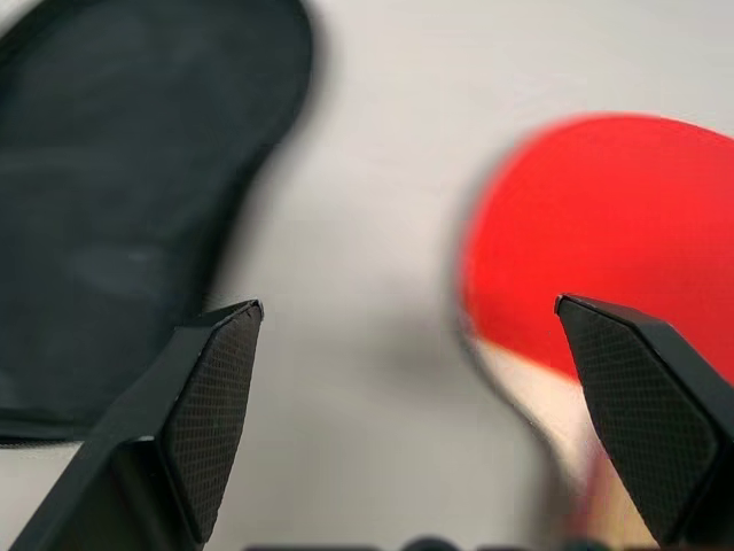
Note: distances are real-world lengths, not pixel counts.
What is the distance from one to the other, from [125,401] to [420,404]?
0.125 meters

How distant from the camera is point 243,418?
89mm

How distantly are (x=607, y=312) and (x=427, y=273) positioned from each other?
4.47 inches

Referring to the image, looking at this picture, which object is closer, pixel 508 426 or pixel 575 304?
pixel 575 304

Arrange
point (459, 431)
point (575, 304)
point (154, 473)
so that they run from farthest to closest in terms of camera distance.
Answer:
1. point (459, 431)
2. point (575, 304)
3. point (154, 473)

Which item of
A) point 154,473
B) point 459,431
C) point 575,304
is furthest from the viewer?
point 459,431

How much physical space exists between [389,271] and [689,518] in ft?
0.467

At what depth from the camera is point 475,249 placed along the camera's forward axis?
186 mm

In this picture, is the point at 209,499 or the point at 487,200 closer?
the point at 209,499

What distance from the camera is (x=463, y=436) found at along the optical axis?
16.6 cm

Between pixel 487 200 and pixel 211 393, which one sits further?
pixel 487 200

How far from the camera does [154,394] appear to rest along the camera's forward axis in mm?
65

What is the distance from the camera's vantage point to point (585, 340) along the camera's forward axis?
9.4cm

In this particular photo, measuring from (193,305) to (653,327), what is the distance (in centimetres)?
15.7

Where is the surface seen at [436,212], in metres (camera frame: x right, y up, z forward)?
(0.034, 0.029, 0.210)

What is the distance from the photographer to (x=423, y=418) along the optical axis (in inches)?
6.64

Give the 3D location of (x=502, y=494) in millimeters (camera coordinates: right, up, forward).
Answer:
(49, -76, 156)

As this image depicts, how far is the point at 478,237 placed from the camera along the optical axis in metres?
0.189

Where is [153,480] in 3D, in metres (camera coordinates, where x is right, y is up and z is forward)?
(-0.028, -0.028, 0.061)

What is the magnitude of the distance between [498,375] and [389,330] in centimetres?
4.6

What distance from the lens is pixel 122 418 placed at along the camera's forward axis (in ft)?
0.201

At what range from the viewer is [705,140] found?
217 millimetres

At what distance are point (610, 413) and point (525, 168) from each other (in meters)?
0.144
